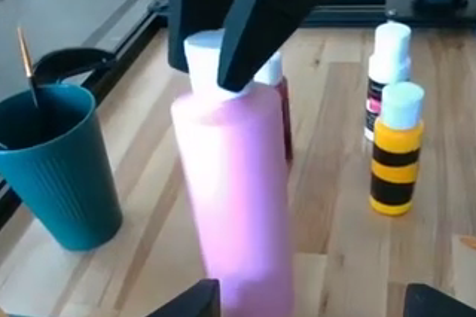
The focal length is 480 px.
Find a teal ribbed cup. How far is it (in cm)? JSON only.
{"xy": [63, 165], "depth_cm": 31.2}
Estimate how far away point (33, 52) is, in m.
2.76
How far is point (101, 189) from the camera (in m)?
0.35
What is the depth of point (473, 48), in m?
0.54
